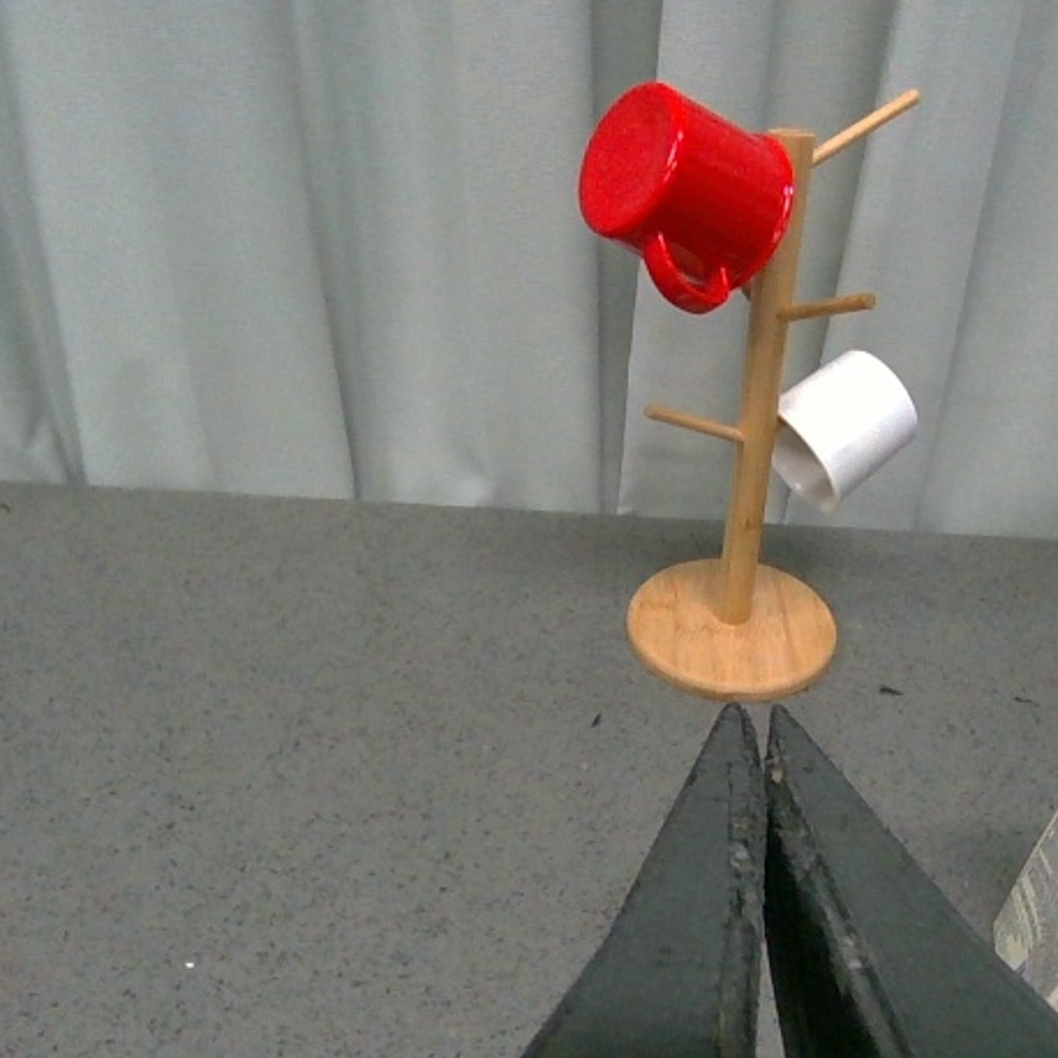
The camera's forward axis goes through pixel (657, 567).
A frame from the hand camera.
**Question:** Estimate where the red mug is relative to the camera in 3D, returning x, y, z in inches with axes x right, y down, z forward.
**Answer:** 0.4, -6.1, 14.6

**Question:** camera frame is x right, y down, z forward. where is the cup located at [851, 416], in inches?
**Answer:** 4.1, -3.2, 19.6

